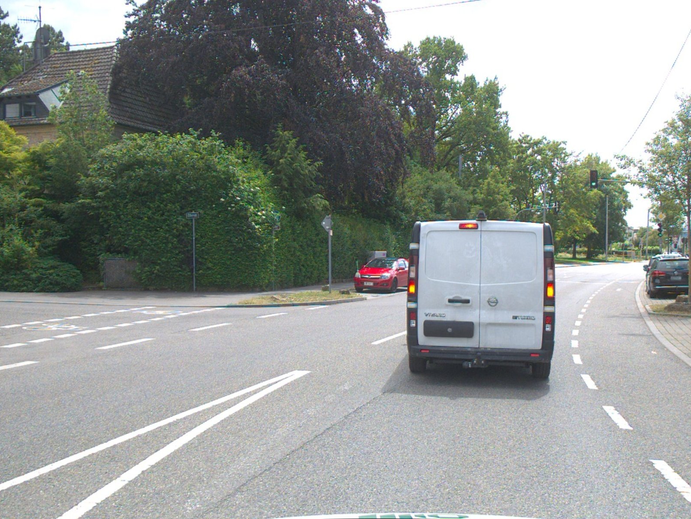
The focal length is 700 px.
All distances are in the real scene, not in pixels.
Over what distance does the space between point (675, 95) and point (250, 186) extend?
15614 millimetres

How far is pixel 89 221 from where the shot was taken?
26.7 meters

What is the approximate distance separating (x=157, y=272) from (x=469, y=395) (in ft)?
63.8

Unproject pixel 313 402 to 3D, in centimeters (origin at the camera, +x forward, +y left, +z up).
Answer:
(719, 32, -140)

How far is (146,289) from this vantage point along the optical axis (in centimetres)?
2569

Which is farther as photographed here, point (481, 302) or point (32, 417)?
point (481, 302)

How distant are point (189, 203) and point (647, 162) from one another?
15968mm

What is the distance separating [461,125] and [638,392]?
51.7 metres

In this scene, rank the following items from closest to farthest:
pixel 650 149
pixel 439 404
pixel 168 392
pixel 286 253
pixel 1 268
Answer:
pixel 439 404 → pixel 168 392 → pixel 650 149 → pixel 1 268 → pixel 286 253

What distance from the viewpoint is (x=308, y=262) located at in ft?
101

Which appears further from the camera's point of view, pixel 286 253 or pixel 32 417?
pixel 286 253

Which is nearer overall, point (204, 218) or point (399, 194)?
point (204, 218)

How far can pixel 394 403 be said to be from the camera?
7395 millimetres

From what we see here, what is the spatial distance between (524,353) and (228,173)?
19.8 metres

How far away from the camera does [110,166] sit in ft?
85.2

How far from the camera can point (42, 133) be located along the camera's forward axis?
3316 centimetres

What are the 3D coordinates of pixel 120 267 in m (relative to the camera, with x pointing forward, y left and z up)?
(25.47, 8.06, -0.26)

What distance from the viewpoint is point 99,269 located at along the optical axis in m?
26.4

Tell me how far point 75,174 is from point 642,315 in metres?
20.6

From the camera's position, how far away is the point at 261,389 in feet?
25.9

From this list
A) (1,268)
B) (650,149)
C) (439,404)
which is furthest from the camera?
(1,268)

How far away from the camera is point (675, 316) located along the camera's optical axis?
17.6 m

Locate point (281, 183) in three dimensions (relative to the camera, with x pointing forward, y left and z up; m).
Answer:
(32.65, 2.98, 3.37)
